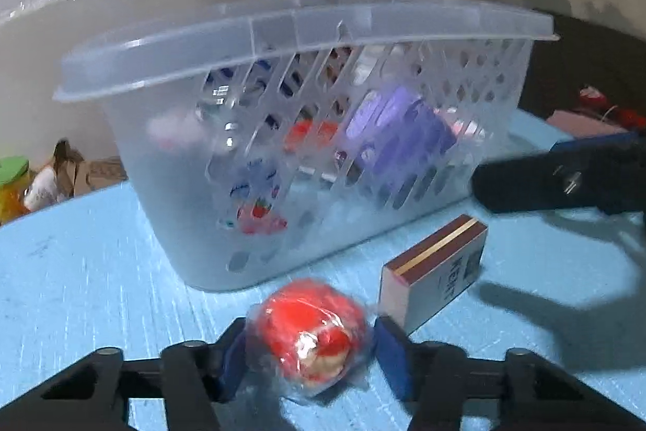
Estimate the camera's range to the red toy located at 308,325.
13.0 centimetres
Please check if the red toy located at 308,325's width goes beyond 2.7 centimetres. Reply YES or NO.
YES
